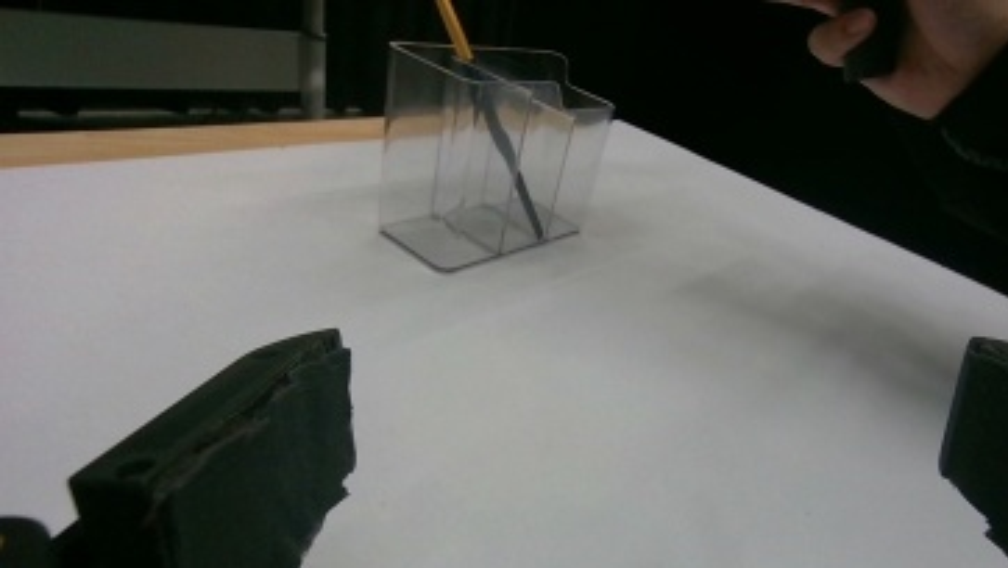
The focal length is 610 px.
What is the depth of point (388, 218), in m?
0.336
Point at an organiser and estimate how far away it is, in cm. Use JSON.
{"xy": [419, 168], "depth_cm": 30.9}
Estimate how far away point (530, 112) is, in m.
0.309
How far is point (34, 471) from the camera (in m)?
0.175
